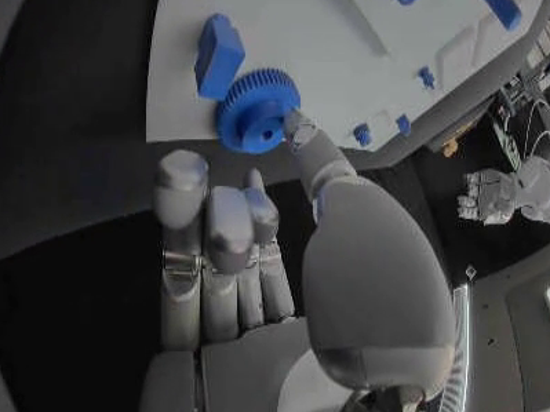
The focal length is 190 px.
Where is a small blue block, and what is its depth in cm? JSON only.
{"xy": [221, 51], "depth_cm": 5.4}
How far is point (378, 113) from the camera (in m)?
0.217
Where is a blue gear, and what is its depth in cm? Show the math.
Position in the image: (251, 117)
Opposite edges: (235, 150), (277, 69)
Size in pixels = √((277 - 235)² + (150 - 69)²) = 91 px
Physical size ≈ 5.6 cm
Depth = focal length × physical size / size in pixels = 190 × 5.6 / 91 = 11.7 cm
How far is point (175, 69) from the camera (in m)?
0.074
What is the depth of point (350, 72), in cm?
13.2
